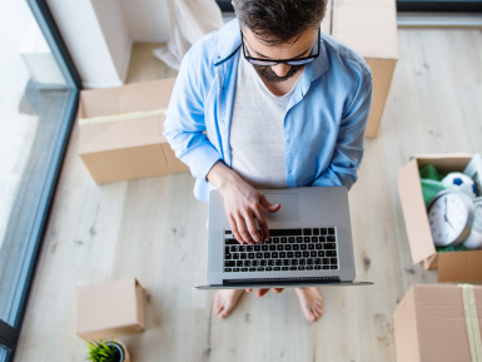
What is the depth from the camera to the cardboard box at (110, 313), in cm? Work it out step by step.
Opposite edges: (75, 309), (144, 309)
True size across the line of sight ≈ 24.0 cm
Size in pixels = 144 - 75 = 69 px
Focal length ≈ 480 px
Depth = focal length · true size / size in pixels = 480 · 24.0 / 69 = 167.0 cm
